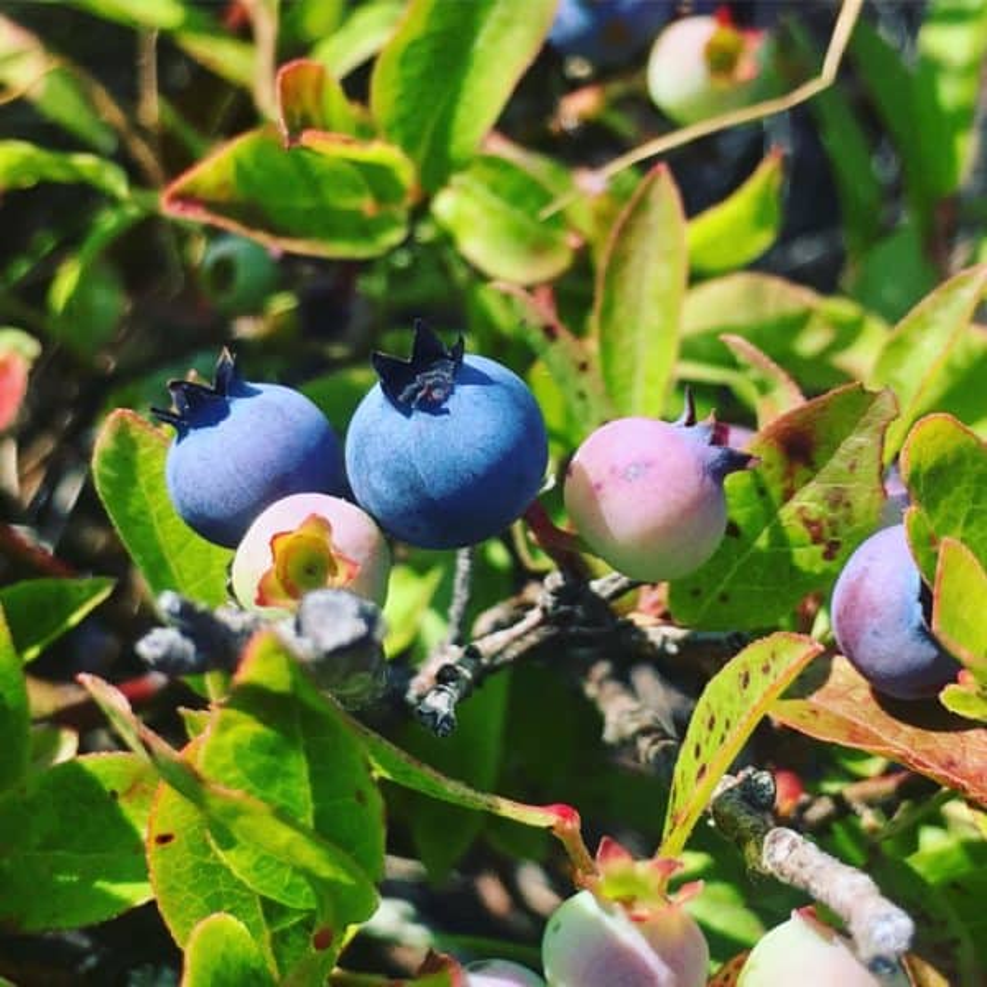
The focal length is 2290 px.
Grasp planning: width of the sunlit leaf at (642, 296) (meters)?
0.005 meters.
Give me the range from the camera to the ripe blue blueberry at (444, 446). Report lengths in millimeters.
106 millimeters.
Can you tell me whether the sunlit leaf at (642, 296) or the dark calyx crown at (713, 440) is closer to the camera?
The dark calyx crown.
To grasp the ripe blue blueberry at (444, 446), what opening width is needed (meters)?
0.010 meters.
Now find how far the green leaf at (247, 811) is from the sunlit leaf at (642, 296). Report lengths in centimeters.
5.0 centimeters.
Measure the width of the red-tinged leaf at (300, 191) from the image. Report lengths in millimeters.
7 millimeters.
